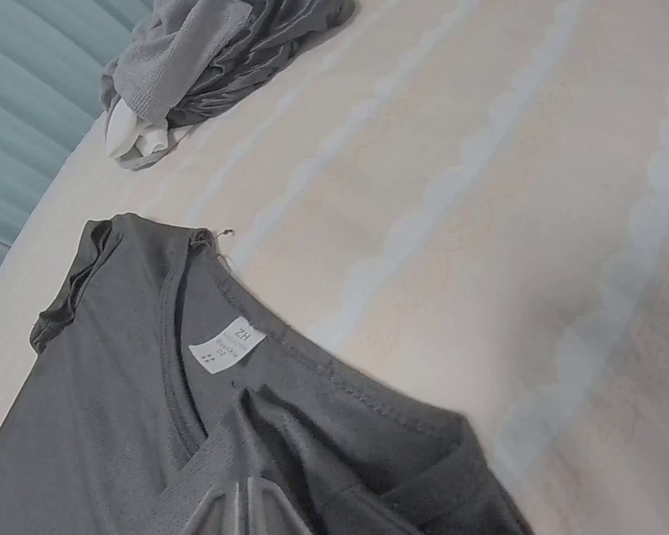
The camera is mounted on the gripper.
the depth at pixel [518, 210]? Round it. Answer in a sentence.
The camera is separated from pixel [518, 210] by 5 in.
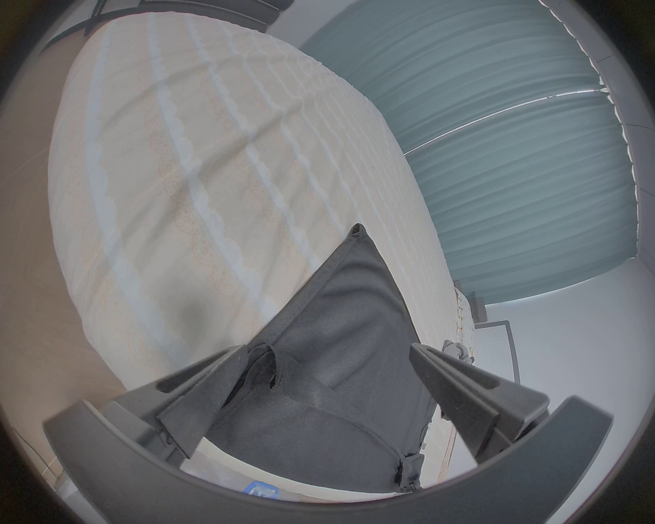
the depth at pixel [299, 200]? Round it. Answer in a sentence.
The camera is separated from pixel [299, 200] by 8 in.
